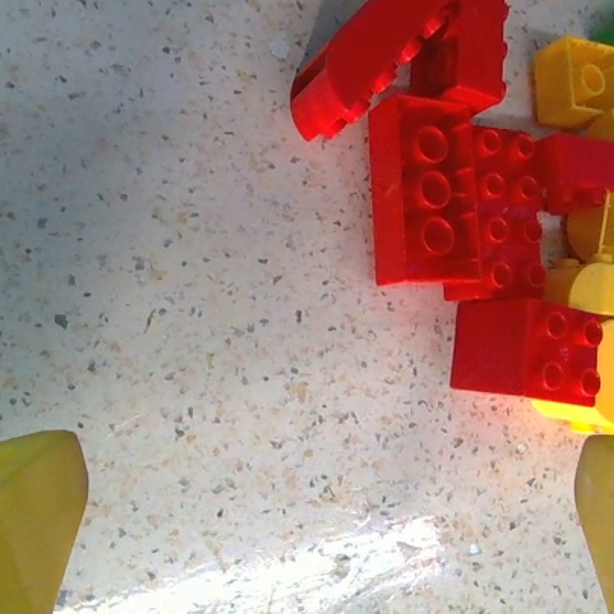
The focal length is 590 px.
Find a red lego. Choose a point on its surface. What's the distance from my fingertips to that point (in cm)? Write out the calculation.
Where the fingertips would meet: pixel (328, 465), depth: about 9.3 cm
Red lego: pixel (522, 347), depth: about 18.9 cm
Ahead = object depth - fingertip depth = 18.9 - 9.3 = 9.6 cm
Right of the fingertips: about 6.3 cm
Down from the fingertips: about -0.3 cm
Straight-line distance = sqrt(ahead^2 + right^2 + down^2) = sqrt(9.6^2 + 6.3^2 + (-0.3)^2) = 11.5 cm
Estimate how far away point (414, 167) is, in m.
0.203
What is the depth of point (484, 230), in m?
0.207
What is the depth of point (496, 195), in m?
0.210
